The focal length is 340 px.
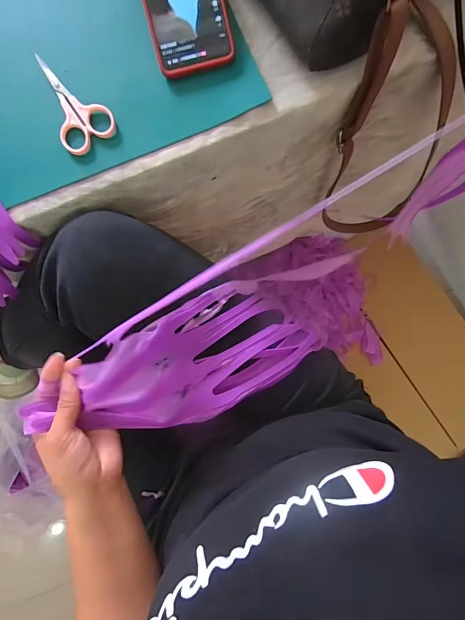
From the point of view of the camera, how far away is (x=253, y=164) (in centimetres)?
40.7

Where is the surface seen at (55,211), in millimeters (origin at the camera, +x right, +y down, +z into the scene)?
(-186, -103, 363)

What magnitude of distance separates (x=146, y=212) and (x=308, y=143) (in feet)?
0.675

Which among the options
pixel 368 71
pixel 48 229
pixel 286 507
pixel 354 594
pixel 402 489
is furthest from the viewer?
pixel 48 229

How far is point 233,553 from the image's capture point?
9.22 inches

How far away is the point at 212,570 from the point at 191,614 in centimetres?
2.6

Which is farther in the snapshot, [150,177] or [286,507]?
[150,177]

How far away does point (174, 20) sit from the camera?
348 mm

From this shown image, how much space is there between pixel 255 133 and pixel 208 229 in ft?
0.584

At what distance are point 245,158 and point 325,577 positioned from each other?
15.20 inches

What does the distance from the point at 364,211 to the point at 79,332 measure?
553mm

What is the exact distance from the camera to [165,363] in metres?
0.357

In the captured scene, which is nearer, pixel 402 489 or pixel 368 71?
pixel 402 489

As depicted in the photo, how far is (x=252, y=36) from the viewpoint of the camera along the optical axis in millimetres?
369

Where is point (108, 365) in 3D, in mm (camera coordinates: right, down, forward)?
(-119, 53, 327)

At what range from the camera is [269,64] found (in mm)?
363

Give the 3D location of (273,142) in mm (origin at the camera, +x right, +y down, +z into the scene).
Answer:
(45, -184, 381)

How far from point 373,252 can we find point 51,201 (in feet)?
2.549

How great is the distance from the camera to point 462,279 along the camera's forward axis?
0.819 meters

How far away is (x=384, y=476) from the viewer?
0.752ft

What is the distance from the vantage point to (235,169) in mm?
410

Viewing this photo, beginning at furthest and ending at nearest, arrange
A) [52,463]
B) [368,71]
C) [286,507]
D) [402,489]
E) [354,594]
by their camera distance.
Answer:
[368,71] > [52,463] > [286,507] > [402,489] > [354,594]

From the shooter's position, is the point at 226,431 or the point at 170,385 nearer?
the point at 170,385
